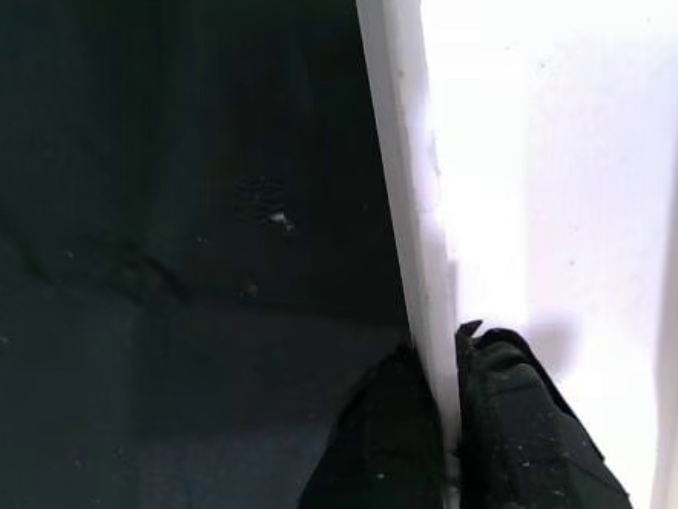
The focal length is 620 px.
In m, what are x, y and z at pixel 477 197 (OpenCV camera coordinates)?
(0.029, -0.012, 0.131)

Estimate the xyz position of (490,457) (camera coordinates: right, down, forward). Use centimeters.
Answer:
(1.7, 2.2, 6.6)

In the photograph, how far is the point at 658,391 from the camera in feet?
0.49

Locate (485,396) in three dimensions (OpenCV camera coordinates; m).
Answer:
(0.017, 0.017, 0.073)

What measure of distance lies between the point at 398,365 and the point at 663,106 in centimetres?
9.4

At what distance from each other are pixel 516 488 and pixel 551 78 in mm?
94

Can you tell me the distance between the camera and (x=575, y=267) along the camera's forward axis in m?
0.14

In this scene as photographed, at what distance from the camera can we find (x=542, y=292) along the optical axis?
0.458ft

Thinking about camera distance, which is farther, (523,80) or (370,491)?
(523,80)

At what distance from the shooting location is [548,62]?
5.05 inches

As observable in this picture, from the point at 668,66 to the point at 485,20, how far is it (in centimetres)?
4.3

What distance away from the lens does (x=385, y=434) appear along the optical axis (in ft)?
0.23

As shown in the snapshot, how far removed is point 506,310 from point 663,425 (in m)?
0.06

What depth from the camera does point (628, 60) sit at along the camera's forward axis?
131 mm

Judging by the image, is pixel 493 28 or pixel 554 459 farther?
pixel 493 28

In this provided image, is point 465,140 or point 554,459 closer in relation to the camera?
point 554,459

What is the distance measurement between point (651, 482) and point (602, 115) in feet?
0.34

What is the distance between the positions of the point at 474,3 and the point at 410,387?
0.08m

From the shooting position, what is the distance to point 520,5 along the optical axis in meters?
0.12

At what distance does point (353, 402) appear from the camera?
0.08 m

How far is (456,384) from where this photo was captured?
0.268ft
